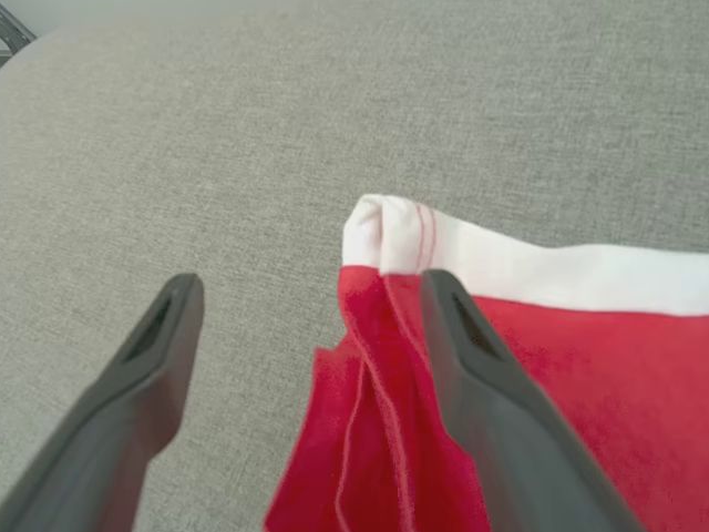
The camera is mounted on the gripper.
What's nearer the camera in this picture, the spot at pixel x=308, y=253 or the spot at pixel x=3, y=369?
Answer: That would be the spot at pixel x=308, y=253.
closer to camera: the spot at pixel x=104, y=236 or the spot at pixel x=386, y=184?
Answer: The closer one is the spot at pixel x=386, y=184.
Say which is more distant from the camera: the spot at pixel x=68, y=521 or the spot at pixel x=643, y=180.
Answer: The spot at pixel x=643, y=180 is further.
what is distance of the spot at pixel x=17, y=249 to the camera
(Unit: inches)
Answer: The camera is 11.6 inches from the spot at pixel x=17, y=249.
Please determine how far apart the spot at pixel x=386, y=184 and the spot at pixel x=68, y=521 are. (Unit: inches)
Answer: My estimate is 6.9 inches.
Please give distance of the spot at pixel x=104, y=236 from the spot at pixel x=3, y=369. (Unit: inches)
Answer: Close to 3.3 inches.
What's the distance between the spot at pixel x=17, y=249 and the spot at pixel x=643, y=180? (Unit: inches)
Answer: The distance is about 12.1 inches.
